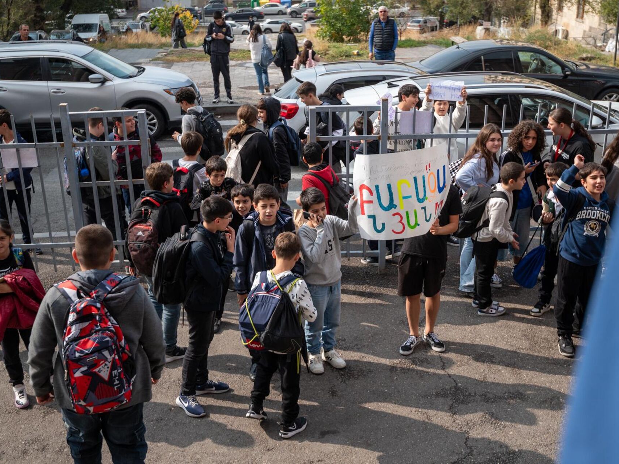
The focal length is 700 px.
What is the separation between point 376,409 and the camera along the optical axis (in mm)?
5287

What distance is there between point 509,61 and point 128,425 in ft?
39.6

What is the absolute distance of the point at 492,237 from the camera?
635cm

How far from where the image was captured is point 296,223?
5.39m

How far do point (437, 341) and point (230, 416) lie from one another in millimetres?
1943

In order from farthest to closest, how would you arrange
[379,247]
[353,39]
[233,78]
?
[353,39] → [233,78] → [379,247]

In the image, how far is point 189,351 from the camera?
199 inches

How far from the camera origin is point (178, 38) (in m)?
29.0

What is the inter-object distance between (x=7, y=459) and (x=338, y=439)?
2282 mm

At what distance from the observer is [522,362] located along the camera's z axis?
591 centimetres

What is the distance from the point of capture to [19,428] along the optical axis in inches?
202

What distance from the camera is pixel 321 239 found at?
530cm

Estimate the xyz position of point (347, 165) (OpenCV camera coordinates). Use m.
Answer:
(0.40, -0.69, 7.26)

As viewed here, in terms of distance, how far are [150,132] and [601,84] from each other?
30.8 ft

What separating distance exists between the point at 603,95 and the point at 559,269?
34.6 feet

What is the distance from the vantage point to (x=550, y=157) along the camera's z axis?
7245 mm

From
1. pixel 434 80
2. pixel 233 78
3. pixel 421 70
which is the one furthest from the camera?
pixel 233 78

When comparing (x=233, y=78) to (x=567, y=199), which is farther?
(x=233, y=78)

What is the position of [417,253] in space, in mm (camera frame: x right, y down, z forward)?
(881, 173, 5691)

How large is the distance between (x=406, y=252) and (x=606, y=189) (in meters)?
2.31

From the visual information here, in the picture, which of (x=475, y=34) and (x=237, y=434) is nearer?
(x=237, y=434)

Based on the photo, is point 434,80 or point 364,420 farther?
point 434,80

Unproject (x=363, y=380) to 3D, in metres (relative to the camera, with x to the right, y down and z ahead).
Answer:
(0.44, 1.20, 5.68)
